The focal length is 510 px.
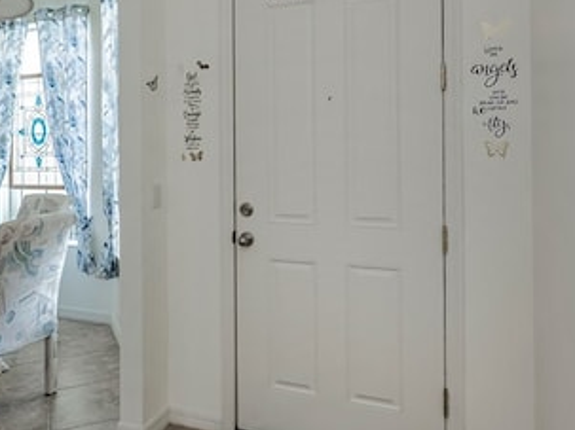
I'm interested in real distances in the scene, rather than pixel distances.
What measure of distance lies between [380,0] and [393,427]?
177 cm

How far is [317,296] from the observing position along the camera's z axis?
92.0 inches

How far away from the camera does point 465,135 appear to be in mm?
2007

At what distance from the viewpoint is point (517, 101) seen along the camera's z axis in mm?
1933

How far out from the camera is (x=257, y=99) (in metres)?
2.28

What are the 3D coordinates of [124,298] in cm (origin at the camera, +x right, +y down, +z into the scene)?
(-77, 38, 239)

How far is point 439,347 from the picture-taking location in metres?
2.19

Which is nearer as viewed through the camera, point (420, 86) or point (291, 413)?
point (420, 86)

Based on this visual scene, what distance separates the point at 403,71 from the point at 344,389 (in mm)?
1381

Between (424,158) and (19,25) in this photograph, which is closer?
(424,158)

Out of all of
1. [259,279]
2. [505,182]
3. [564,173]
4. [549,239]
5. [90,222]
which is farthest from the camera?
[90,222]

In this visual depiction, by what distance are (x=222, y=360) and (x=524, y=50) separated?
1.86m

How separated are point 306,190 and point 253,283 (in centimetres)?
51

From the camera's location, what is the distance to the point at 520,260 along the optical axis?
202cm

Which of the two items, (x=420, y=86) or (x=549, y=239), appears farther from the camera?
(x=420, y=86)

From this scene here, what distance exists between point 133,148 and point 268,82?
2.28 ft

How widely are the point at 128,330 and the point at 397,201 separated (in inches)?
53.7

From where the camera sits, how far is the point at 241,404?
253 cm

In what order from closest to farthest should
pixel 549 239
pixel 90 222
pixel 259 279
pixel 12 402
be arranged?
pixel 549 239
pixel 259 279
pixel 12 402
pixel 90 222

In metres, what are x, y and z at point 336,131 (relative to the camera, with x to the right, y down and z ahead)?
(0.21, -0.37, 2.20)

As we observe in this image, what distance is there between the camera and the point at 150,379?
249cm

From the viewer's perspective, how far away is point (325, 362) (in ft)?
7.76

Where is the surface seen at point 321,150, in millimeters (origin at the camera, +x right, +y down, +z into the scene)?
(143, -295, 2232)
